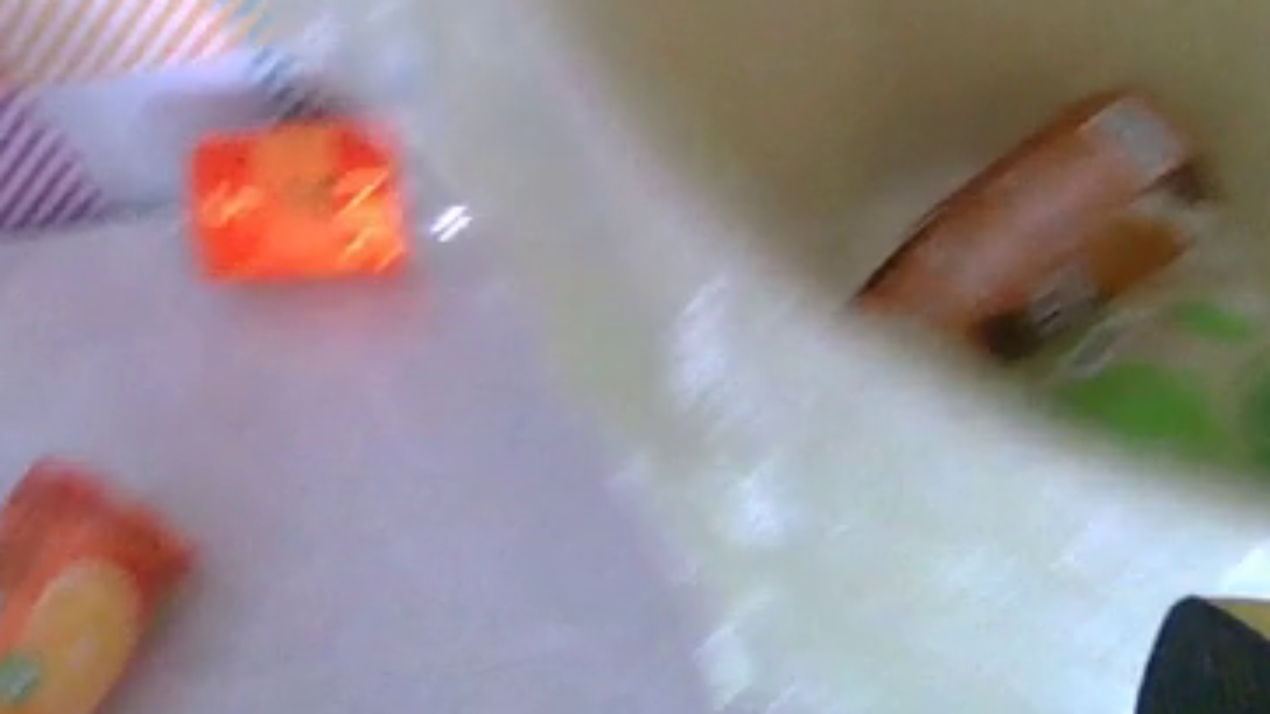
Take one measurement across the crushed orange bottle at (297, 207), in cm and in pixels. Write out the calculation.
Physical span ≈ 5.7 cm
Opposite edges: (285, 124), (308, 280)
Span in the image = √((308 - 285)² + (280 - 124)²) = 158 px
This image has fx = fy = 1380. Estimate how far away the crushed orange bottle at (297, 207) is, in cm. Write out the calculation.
Depth = focal length · physical span / span in the image = 1380 · 5.7 / 158 = 49.8 cm
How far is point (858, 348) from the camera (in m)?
0.168
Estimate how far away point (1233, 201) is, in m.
0.422
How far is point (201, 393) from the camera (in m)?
0.520
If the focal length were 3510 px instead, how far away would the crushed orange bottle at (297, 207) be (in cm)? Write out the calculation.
Depth = focal length · physical span / span in the image = 3510 · 5.7 / 158 = 126.6 cm
